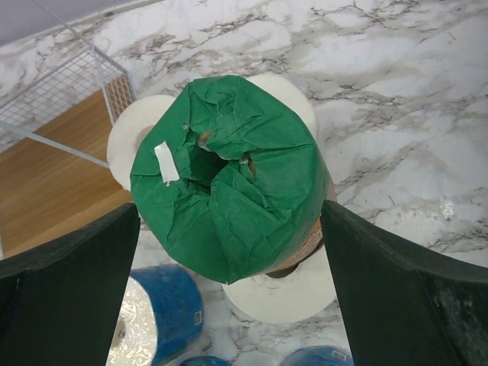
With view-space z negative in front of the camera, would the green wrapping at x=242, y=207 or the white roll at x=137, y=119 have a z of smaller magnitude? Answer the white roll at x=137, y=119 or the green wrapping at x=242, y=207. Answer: the green wrapping
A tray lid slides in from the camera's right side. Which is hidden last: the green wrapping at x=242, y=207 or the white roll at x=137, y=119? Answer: the white roll
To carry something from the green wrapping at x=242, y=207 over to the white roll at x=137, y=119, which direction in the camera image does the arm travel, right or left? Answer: left
